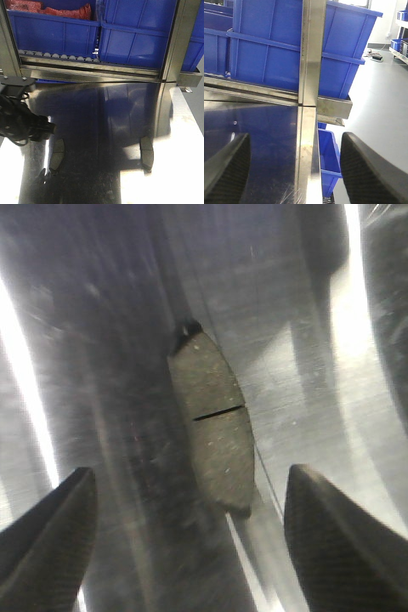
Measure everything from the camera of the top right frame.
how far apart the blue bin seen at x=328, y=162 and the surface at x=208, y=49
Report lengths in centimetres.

Somewhere around 89.4 cm.

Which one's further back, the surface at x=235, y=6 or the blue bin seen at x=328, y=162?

That would be the blue bin seen at x=328, y=162.

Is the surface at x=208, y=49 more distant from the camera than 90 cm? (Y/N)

N

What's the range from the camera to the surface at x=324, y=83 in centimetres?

Close to 77.7 cm.

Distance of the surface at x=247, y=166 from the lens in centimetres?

Somewhere near 11.3 cm.

